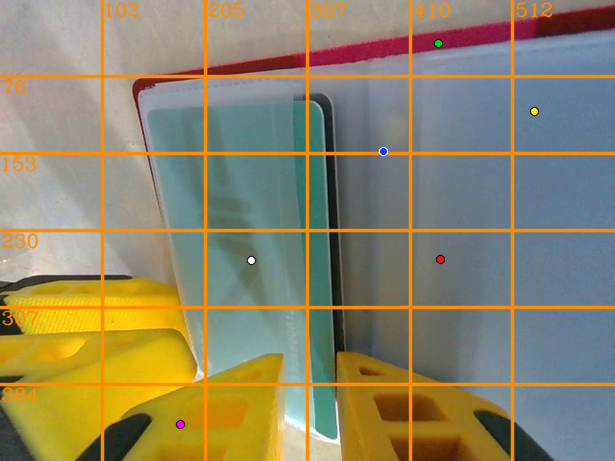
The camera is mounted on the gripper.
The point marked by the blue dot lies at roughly 7.5 centimetres from the camera.
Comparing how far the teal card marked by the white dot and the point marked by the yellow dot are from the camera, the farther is the teal card marked by the white dot.
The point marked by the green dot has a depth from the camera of 6.6 centimetres.
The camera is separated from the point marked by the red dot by 7.6 centimetres.
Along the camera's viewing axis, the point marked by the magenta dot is 6.3 centimetres out.
